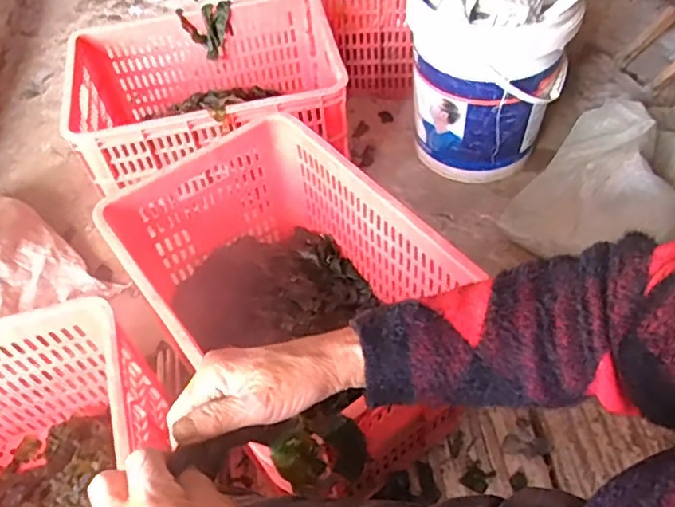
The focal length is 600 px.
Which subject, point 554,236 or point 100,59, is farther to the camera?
point 100,59

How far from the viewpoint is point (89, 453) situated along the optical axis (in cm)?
86.2

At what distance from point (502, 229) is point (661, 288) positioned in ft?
3.060

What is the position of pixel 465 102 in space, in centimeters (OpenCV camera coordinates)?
(25.7, -29.9, 122.7)

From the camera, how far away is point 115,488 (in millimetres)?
333

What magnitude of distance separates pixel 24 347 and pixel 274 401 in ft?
1.893

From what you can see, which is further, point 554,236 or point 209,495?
point 554,236

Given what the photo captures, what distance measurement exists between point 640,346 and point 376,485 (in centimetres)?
58.6

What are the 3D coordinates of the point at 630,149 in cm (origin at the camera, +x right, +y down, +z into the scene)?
(53.7, -18.8, 111.5)

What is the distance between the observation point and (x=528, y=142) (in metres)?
1.365

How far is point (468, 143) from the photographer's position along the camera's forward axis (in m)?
1.298

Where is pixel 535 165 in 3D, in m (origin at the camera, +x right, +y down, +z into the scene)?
(0.458, -0.200, 1.406)

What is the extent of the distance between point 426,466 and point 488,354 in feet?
1.850

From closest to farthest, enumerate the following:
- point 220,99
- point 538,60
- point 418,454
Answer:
point 418,454 → point 538,60 → point 220,99

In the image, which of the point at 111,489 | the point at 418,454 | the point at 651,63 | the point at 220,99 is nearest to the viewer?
the point at 111,489

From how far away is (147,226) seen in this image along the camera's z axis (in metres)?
0.997

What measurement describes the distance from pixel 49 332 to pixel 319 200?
0.497 metres

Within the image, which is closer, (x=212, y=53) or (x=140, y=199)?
(x=140, y=199)

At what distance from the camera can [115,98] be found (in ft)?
4.756

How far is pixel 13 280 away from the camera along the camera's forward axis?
3.908 feet

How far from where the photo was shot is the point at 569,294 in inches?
16.19

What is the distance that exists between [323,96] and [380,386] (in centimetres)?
82.1

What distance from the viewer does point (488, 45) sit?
3.795 ft
